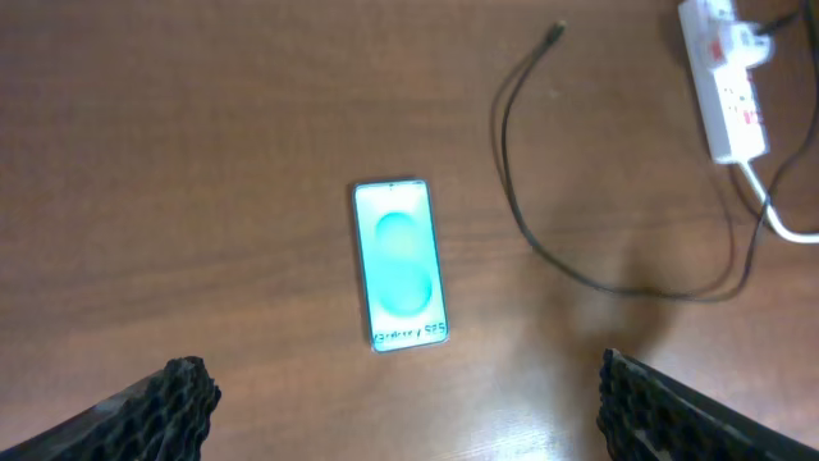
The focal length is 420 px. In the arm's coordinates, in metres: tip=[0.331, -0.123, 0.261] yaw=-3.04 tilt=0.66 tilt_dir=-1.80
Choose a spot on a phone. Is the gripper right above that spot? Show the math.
Phone: at (390, 204)
Going straight down, the gripper lands at: (329, 319)
Gap right in the picture ≈ 0.049 m
Gap up in the picture ≈ 0.103 m
Picture right, in the arm's axes = (cos(yaw), sin(yaw)) = (cos(-3.04), sin(-3.04)) = (-0.995, -0.101)
Picture up, in the arm's axes = (-sin(yaw), cos(yaw)) = (0.101, -0.995)
Move = gap right * picture right + gap up * picture up = 0.049 * (-0.995, -0.101) + 0.103 * (0.101, -0.995) = (-0.038, -0.107) m
Goal = tip + move = (0.331, -0.123) + (-0.038, -0.107) = (0.293, -0.230) m
Length of the move = sqrt((-0.038)^2 + (-0.107)^2) = 0.114 m
Lined up (within 0.02 m)? 0.114 >= 0.02, so no
